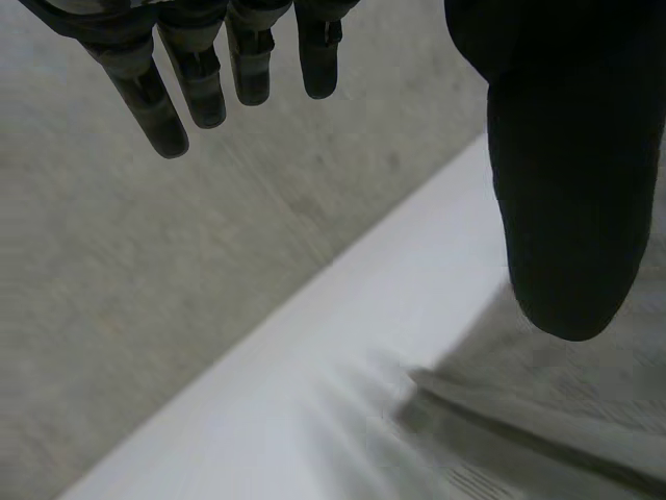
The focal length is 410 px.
- true distance the surface at column 187, row 406 to the surface at column 386, row 264: 339 millimeters
- depth diff the surface at column 302, row 93 - the surface at column 187, row 406: 100 millimeters
- distance camera to the surface at column 212, row 334: 635 millimeters
- point-to-point distance the surface at column 31, row 194–the surface at column 252, row 313: 344 millimeters
- depth of the surface at column 252, row 313: 655 millimeters
- Distance (the surface at column 302, row 93, the surface at column 369, row 152): 151 millimeters
- the surface at column 369, row 152 z distance from camera: 715 millimeters
